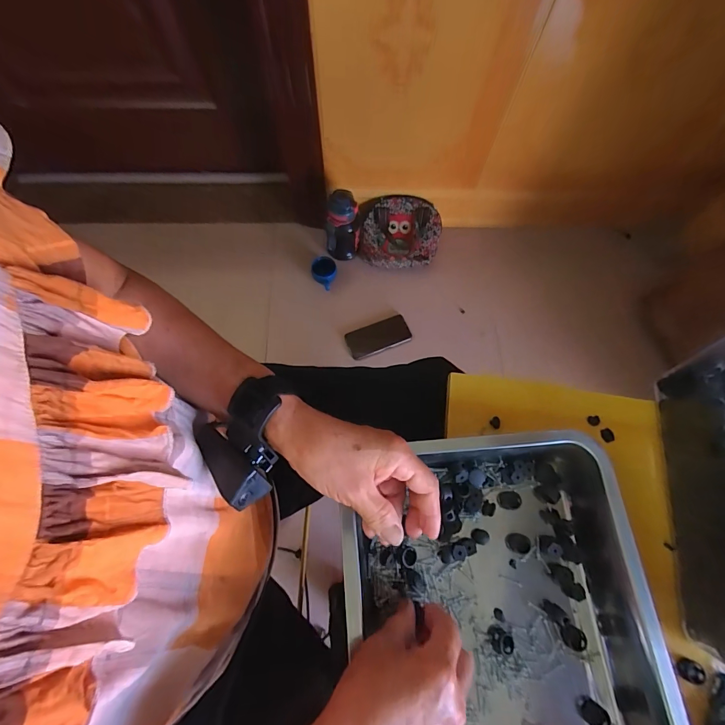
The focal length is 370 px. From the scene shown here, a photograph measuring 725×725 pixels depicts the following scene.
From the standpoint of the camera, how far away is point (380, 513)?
0.874ft

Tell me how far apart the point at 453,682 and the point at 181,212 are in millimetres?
1342

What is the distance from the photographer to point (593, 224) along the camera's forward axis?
40.17 inches

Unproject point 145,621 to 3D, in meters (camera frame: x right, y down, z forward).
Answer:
(-0.141, 0.168, 0.242)

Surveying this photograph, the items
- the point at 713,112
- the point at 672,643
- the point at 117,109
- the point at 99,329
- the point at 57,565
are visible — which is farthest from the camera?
the point at 117,109

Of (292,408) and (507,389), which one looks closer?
(292,408)

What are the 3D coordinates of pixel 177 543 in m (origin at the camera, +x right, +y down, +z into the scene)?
(-0.134, 0.131, 0.270)

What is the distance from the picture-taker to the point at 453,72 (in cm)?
72.6

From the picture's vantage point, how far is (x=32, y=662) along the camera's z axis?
173 mm

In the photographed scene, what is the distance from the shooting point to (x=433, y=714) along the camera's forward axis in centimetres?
23.1

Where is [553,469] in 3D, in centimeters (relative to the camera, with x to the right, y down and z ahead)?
(18.9, 10.6, 37.0)

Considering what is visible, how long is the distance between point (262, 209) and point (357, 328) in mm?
534

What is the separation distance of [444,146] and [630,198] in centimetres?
51.0

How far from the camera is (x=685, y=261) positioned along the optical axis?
0.923m

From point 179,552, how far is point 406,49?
0.826 meters

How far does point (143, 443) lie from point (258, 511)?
15.4 cm

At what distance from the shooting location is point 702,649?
32.1 cm

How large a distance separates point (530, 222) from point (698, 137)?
366 millimetres

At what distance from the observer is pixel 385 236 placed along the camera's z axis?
3.240 feet

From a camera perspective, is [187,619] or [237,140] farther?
[237,140]

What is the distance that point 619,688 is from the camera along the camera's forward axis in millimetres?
328

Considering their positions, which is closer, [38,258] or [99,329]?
[38,258]

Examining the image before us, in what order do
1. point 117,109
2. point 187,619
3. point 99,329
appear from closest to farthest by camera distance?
point 99,329
point 187,619
point 117,109
